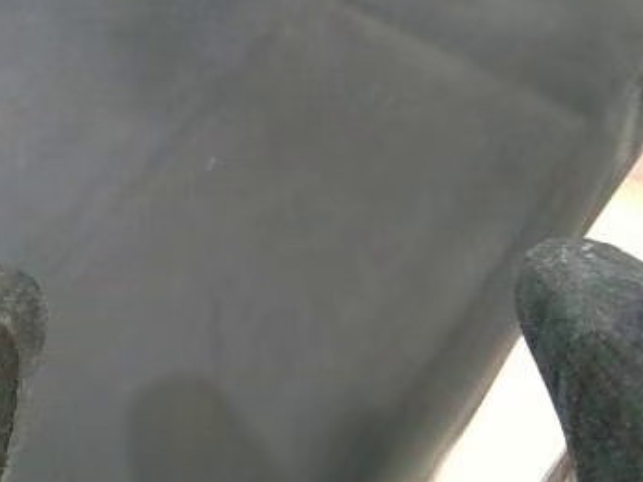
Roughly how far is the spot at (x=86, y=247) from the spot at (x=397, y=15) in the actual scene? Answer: About 0.130 metres apart.
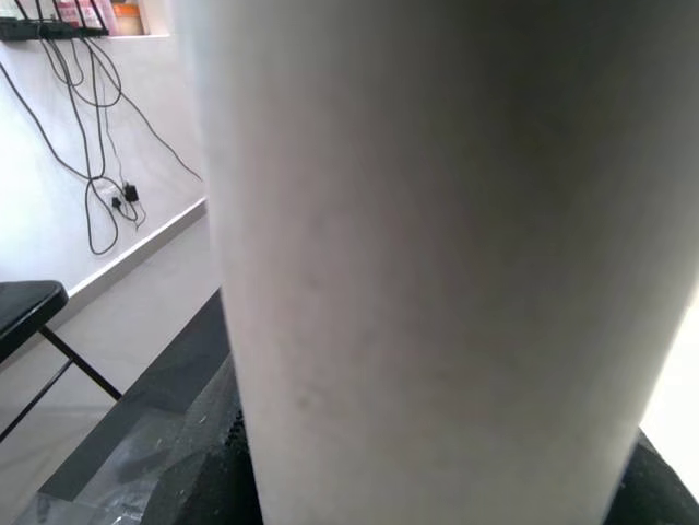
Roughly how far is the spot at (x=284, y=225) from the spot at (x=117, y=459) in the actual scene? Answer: About 0.189 metres apart.
